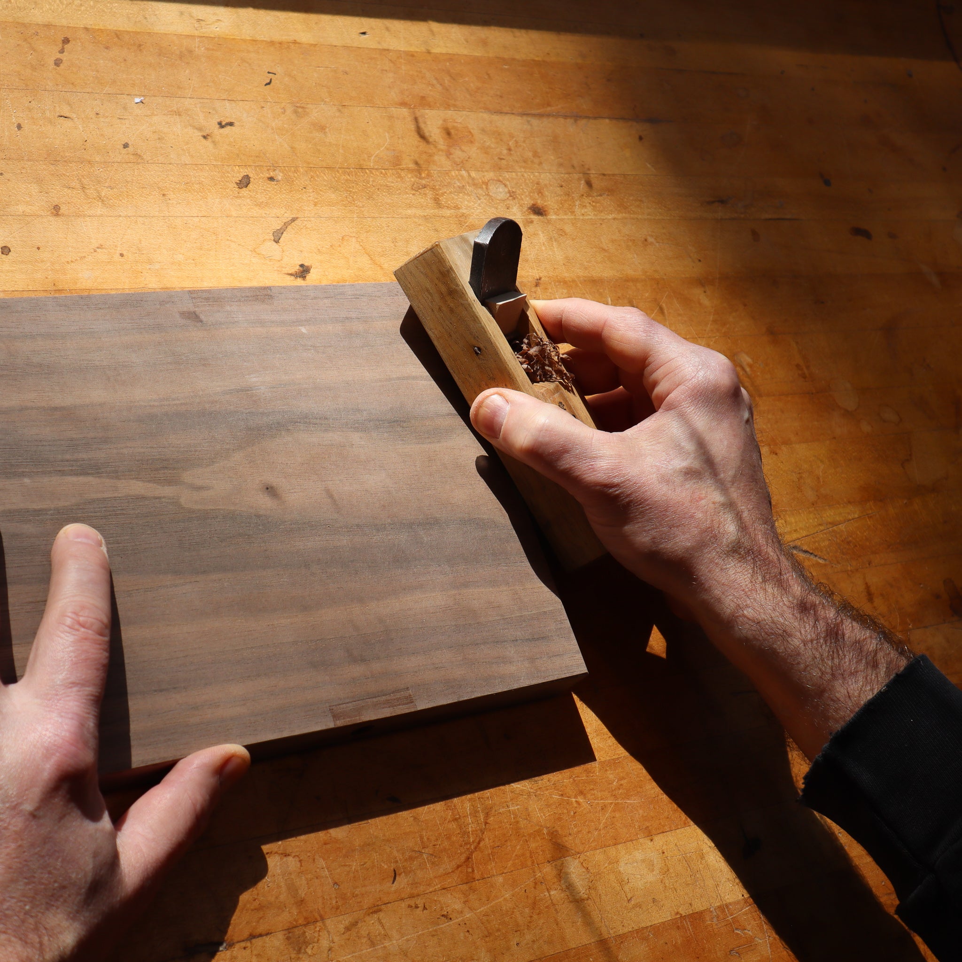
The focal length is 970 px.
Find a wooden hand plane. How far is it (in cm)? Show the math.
Pixel: (501, 356)
Edges: (452, 237), (585, 564)
Size in pixels = sqrt((585 - 452)^2 + (564 - 237)^2) = 353 px
Actual size: about 14.0 cm
Depth = focal length * actual size / size in pixels = 970 * 14.0 / 353 = 38.5 cm
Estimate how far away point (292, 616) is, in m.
0.344
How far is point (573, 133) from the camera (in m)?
0.525
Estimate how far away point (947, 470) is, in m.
0.501
